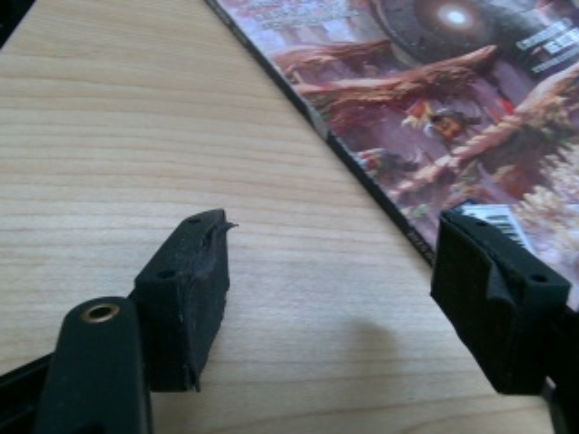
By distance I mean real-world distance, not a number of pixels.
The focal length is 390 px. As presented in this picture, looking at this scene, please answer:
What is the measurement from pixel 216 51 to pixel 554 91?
0.187 m

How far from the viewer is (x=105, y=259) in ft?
0.361

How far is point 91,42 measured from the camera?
6.36 inches

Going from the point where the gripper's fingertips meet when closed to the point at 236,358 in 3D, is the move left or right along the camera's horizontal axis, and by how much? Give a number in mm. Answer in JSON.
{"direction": "left", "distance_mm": 25}

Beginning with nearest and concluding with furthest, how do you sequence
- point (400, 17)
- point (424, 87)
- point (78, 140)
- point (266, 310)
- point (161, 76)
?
point (266, 310), point (78, 140), point (161, 76), point (424, 87), point (400, 17)

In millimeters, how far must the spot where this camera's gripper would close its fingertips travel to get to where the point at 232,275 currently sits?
29

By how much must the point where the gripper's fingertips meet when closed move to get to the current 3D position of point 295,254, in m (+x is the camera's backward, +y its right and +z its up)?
(-0.010, -0.009, -0.004)

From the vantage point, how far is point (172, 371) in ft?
0.228

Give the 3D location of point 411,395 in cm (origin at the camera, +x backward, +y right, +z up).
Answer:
(-10.5, 3.3, -4.8)

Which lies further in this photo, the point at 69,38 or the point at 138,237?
the point at 69,38

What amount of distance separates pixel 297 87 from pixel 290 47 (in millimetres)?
29

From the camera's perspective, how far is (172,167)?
0.133 m

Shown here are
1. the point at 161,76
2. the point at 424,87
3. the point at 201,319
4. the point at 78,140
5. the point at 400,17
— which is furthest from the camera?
the point at 400,17

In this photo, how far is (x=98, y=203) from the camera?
119 mm

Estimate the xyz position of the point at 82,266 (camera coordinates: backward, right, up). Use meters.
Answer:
(-0.107, -0.057, -0.014)

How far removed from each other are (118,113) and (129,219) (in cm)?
4.7

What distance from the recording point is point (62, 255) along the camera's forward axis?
0.108m

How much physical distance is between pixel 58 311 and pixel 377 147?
12.2 cm

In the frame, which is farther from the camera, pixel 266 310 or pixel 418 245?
pixel 418 245

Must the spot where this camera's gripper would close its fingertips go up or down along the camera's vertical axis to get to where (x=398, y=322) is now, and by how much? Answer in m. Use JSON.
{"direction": "down", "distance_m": 0.024}

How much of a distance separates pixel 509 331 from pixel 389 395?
0.151ft

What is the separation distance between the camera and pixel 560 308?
0.066m

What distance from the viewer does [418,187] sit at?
15.0cm

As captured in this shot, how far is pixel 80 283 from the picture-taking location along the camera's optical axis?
4.13 inches

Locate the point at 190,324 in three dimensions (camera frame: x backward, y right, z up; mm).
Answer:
(-70, -18, -19)

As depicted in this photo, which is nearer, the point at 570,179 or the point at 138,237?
the point at 138,237

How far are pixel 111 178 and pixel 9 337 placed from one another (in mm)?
53
